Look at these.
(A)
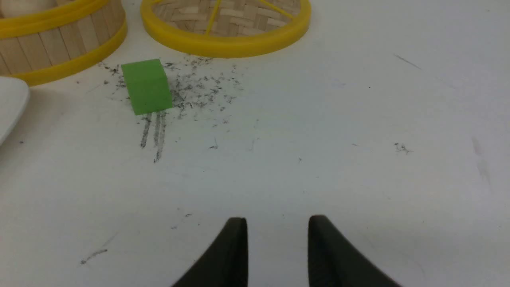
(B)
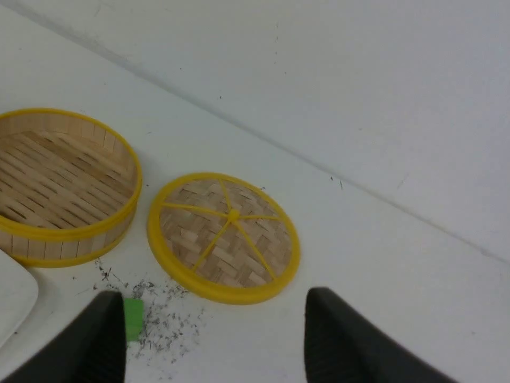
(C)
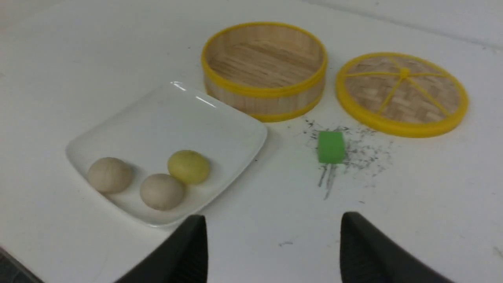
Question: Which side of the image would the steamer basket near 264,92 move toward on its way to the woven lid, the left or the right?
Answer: right

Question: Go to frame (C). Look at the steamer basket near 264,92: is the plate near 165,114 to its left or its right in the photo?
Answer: left

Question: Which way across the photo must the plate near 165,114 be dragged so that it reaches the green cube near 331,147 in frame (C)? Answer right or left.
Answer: right

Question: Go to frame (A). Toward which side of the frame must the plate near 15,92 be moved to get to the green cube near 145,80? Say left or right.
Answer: right

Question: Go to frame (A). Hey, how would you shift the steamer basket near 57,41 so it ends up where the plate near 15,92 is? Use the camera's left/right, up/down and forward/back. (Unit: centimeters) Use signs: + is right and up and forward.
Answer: [-2.3, -5.3, -2.7]

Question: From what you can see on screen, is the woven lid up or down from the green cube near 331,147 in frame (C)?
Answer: up

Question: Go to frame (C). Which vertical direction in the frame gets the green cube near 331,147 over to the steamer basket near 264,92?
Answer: up

